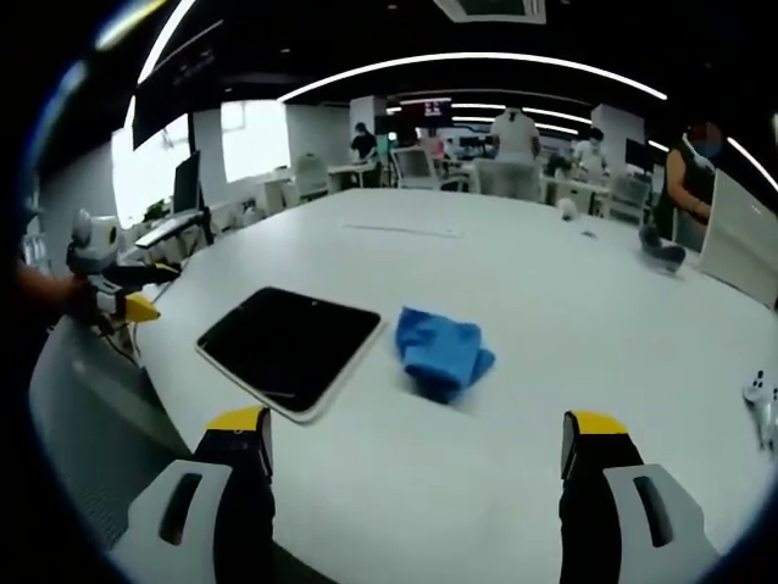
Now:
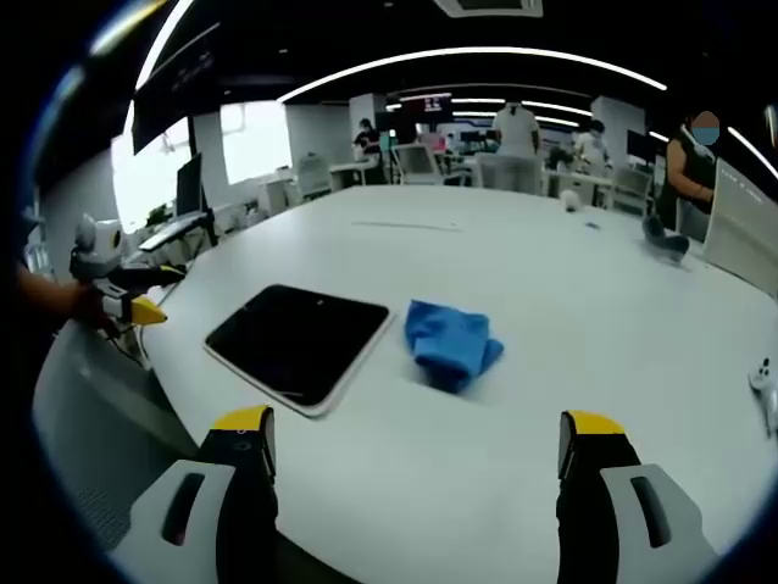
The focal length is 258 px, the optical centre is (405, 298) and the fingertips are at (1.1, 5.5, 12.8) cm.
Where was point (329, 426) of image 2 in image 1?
[320, 431]
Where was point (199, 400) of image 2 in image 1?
[190, 401]
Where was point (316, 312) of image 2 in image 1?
[308, 316]
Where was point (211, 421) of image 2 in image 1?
[207, 420]
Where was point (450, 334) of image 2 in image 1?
[441, 343]
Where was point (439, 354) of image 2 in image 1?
[429, 363]
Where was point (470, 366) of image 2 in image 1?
[460, 376]
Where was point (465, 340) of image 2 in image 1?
[456, 350]
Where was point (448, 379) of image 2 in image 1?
[438, 389]
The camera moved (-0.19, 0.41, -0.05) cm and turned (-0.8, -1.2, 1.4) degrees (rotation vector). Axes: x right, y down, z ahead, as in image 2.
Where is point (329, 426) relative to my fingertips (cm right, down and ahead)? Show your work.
In image 1: (320, 431)
Lens distortion: too large to triangulate
Depth by eye ≈ 19.0 cm
Right of the camera ≈ -6.3 cm
Down from the camera ≈ 10.6 cm
From the fingertips = (right, down, depth) - fingertips = (-6.3, 10.6, 19.0) - (1.1, 5.5, 12.8) = (-7.4, 5.1, 6.2) cm
Between the fingers? no
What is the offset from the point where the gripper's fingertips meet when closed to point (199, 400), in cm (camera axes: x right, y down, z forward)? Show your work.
In image 1: (190, 401)
Lens distortion: too large to triangulate
Depth by eye ≈ 20.0 cm
Right of the camera ≈ -22.8 cm
Down from the camera ≈ 11.2 cm
From the fingertips = (right, down, depth) - fingertips = (-22.8, 11.2, 20.0) - (1.1, 5.5, 12.8) = (-23.9, 5.7, 7.2) cm
Between the fingers? no
